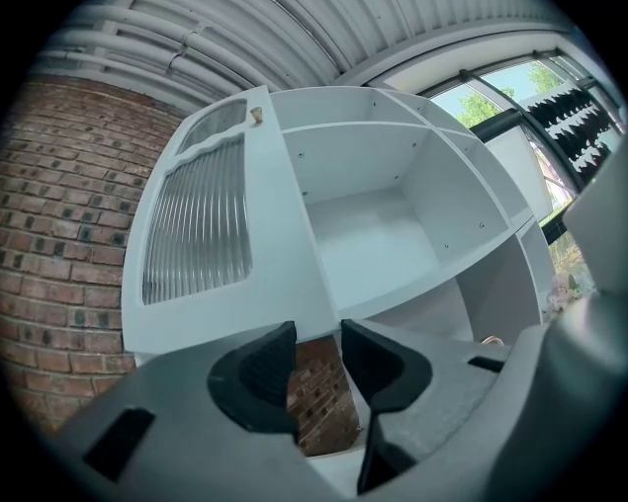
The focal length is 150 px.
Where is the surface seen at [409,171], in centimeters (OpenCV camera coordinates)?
(31.5, -26.2, 40.5)

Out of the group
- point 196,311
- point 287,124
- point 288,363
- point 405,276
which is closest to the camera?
point 288,363

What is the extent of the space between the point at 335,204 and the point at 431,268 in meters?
0.369

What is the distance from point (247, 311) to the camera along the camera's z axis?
0.353 ft

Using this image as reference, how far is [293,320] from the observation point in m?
0.104

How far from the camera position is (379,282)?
1.290ft

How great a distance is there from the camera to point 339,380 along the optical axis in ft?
2.261

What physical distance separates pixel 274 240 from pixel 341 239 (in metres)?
0.333

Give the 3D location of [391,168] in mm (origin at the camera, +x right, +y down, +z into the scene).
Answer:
(237, -255, 394)

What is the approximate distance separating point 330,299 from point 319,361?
30.41 inches

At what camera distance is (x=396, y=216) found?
0.449m

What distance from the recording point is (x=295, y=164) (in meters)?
0.310

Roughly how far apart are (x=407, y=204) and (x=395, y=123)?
0.282 meters

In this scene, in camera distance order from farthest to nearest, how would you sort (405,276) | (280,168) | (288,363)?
1. (405,276)
2. (280,168)
3. (288,363)

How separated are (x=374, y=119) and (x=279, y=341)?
0.746 meters

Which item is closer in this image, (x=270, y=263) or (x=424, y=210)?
(x=270, y=263)

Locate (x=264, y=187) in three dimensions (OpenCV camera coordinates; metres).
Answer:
(-0.048, -0.061, 0.133)

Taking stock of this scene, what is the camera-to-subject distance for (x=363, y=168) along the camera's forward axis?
0.374 m

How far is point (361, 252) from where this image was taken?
16.50 inches

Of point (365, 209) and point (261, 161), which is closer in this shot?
point (261, 161)

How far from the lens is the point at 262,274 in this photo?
0.374ft

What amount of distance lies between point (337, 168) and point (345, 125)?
11.7 centimetres

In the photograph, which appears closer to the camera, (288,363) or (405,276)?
(288,363)
